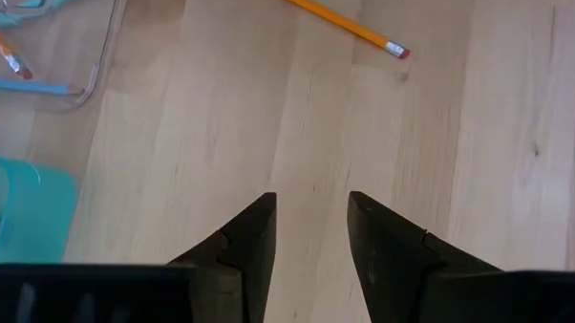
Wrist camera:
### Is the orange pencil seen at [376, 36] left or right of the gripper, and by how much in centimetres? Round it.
6 centimeters right

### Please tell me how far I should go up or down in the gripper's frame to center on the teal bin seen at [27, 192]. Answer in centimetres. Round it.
3 centimeters down

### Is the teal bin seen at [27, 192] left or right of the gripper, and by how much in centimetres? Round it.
16 centimeters left

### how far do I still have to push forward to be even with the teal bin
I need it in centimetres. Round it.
6 centimeters

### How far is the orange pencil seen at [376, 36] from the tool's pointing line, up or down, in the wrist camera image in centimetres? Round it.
6 centimeters up

